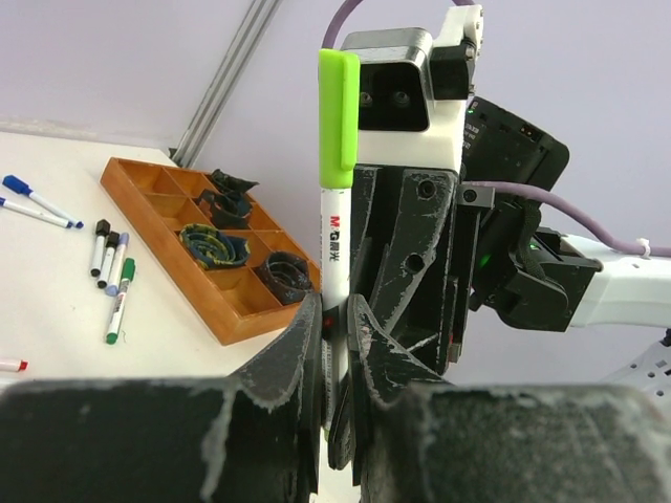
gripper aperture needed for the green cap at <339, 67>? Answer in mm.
11 mm
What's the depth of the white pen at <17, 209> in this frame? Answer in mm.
484 mm
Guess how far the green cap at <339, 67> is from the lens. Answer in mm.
117 mm
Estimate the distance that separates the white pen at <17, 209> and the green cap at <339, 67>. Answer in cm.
53.4 cm
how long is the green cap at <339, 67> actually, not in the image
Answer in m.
0.039 m
